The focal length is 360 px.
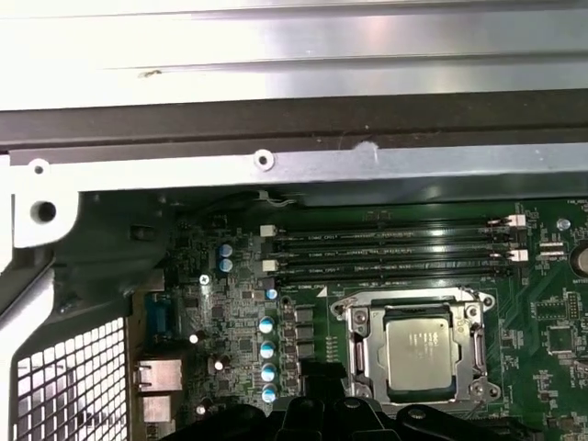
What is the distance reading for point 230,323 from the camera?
0.740 feet

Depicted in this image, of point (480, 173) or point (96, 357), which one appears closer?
point (480, 173)

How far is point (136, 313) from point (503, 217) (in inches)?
8.77

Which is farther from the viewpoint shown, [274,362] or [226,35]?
[226,35]

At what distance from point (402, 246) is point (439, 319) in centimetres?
4.8

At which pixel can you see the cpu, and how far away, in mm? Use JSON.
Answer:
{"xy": [424, 348], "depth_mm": 217}

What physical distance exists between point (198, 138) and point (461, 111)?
0.059 m

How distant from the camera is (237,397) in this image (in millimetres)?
223

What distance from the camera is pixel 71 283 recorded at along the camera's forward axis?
0.109 metres

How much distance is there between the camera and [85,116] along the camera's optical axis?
0.262ft

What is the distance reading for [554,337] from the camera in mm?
226

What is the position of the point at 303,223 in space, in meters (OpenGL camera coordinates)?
(0.006, 0.001, -0.228)

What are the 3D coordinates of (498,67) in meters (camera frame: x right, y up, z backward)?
(0.149, 0.115, -0.262)

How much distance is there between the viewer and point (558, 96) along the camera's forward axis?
3.15 inches

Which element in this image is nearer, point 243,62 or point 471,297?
point 471,297

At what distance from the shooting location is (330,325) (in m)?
0.226

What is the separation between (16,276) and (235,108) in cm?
6.7

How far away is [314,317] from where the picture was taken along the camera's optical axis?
0.226 meters
